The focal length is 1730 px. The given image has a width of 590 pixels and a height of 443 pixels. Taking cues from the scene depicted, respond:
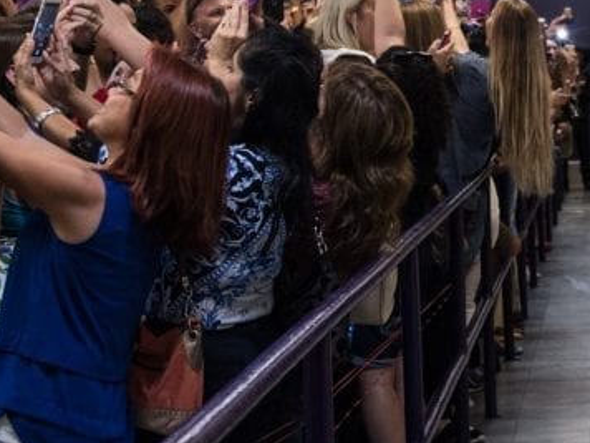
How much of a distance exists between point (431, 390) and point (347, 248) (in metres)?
1.52

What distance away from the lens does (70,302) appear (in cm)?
276

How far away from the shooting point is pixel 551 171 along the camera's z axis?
7.00 meters

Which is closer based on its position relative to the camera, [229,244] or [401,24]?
[229,244]

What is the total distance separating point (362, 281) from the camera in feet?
10.6

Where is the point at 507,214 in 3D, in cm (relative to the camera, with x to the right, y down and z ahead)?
(93, -3, 750)

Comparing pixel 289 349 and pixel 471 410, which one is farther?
pixel 471 410

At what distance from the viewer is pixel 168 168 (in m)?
2.82

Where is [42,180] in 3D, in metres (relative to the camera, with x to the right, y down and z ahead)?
(-0.38, -0.06, 2.67)

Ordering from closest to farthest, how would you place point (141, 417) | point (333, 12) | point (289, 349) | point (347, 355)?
1. point (289, 349)
2. point (141, 417)
3. point (347, 355)
4. point (333, 12)

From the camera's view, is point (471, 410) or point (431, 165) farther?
point (471, 410)

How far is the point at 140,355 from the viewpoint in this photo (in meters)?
3.01

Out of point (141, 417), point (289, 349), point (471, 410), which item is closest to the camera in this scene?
point (289, 349)

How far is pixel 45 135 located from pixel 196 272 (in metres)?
0.40

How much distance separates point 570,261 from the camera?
11.1 m

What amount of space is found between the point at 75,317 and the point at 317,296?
110 cm

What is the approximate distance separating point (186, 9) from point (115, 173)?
8.98ft

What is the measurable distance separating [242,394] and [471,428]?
428 cm

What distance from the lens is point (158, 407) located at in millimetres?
2976

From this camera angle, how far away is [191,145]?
9.39 ft

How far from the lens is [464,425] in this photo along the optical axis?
5.28 metres

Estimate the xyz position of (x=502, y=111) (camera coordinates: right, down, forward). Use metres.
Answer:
(0.79, -0.42, 6.58)

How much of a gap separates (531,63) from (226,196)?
3.43 m
